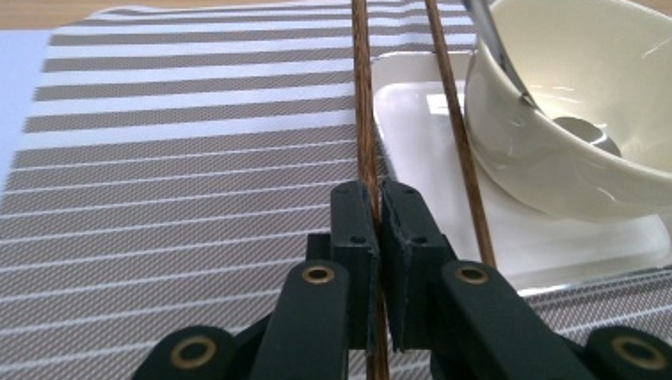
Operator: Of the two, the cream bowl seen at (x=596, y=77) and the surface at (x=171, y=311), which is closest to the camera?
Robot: the surface at (x=171, y=311)
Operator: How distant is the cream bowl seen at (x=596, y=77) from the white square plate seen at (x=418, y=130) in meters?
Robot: approximately 0.099 meters
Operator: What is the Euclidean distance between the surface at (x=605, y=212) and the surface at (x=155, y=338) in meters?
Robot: approximately 0.185 meters
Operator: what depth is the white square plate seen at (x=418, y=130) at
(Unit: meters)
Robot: approximately 0.218 meters
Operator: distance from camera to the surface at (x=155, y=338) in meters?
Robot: approximately 0.143 meters
